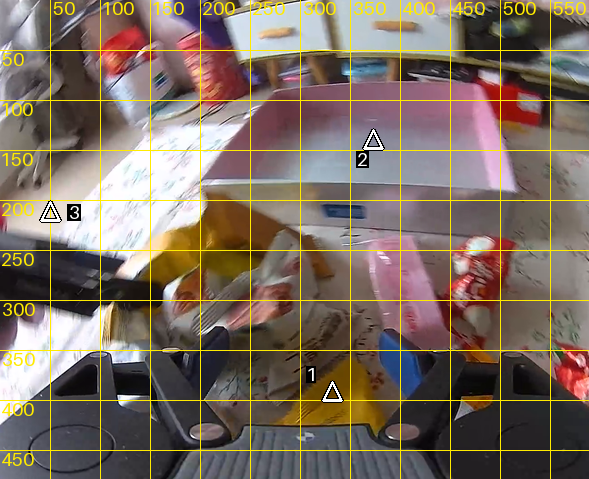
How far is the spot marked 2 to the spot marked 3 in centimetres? approximately 156.1 cm
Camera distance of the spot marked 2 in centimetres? approximately 35.2 cm
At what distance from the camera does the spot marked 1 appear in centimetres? approximately 16.9 cm
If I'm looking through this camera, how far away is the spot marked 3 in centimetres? approximately 128.1 cm
